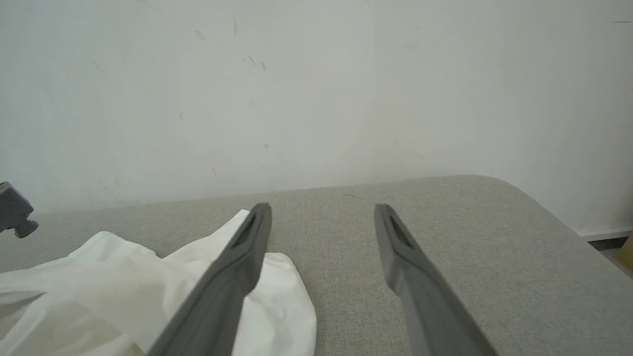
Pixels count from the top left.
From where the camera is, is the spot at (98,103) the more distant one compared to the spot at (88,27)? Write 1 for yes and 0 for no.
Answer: 1
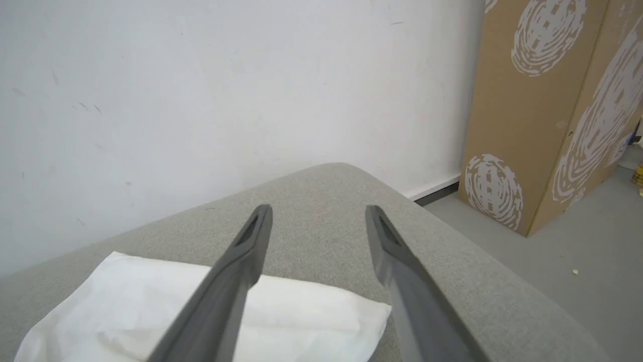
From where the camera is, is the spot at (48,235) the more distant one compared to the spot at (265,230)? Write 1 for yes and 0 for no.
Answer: 1
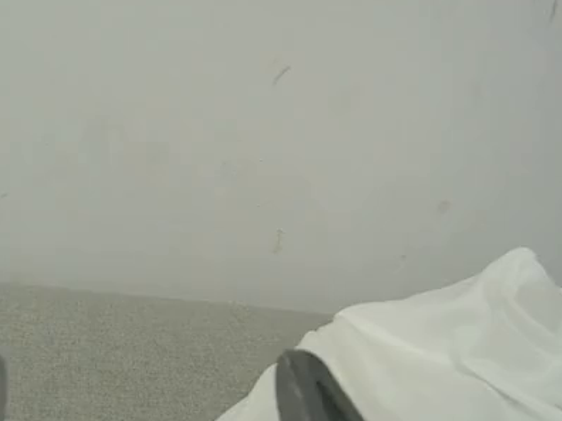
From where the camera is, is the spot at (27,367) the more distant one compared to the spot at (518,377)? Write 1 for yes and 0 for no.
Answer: 0
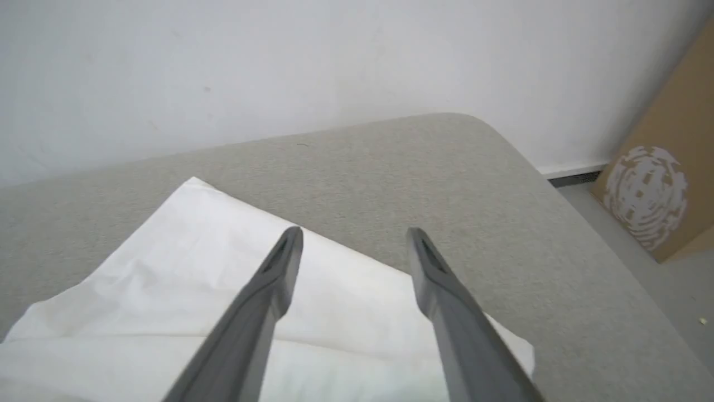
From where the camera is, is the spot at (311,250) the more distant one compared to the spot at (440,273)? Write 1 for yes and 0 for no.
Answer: 1
